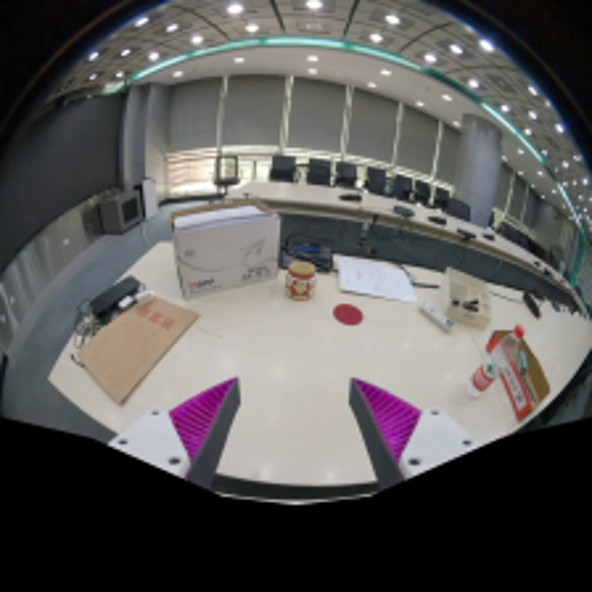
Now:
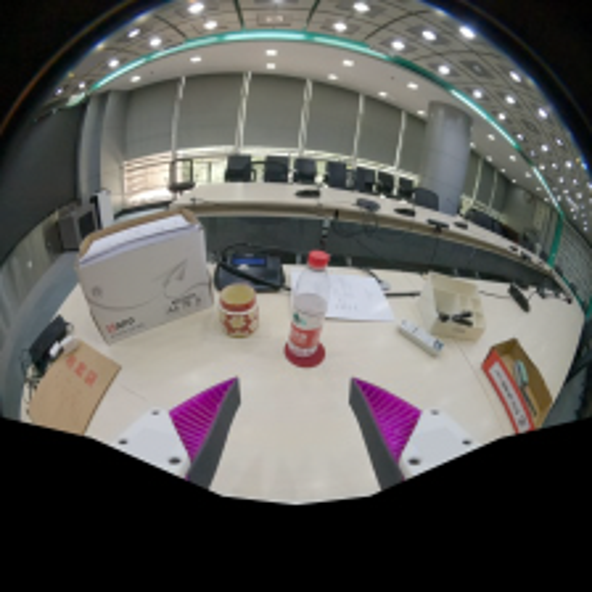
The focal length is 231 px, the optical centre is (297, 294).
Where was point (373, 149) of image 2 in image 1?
[412, 157]
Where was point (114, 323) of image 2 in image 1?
[197, 282]
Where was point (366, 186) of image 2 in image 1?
[403, 194]
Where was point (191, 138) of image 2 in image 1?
[236, 136]
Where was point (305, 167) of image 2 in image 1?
[346, 172]
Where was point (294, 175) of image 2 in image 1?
[336, 179]
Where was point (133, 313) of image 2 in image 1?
[215, 275]
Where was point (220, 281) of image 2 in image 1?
[283, 260]
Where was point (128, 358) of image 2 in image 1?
[206, 309]
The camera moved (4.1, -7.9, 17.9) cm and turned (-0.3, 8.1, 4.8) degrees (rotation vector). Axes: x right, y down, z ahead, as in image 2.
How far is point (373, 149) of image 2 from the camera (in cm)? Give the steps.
In image 1: (412, 157)
Lens distortion: too large to triangulate
Depth ≈ 459.1 cm
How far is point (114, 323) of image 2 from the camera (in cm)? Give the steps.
In image 1: (197, 282)
Lens distortion: too large to triangulate
Depth ≈ 39.8 cm
